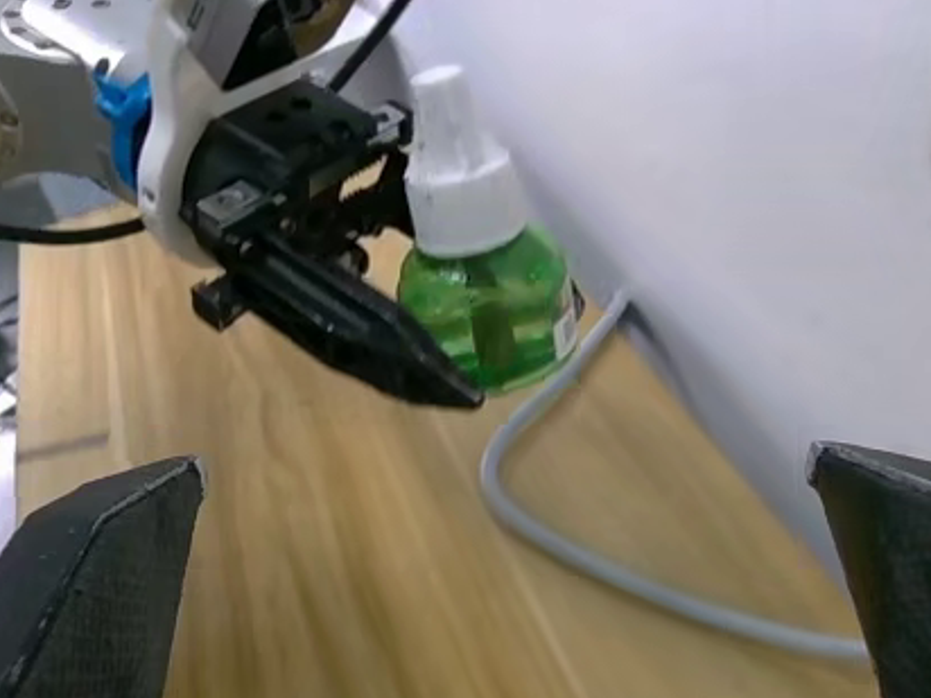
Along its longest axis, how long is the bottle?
0.064 m
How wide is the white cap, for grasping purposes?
0.024 m
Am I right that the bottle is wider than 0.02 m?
Yep
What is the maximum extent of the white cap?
0.043 m
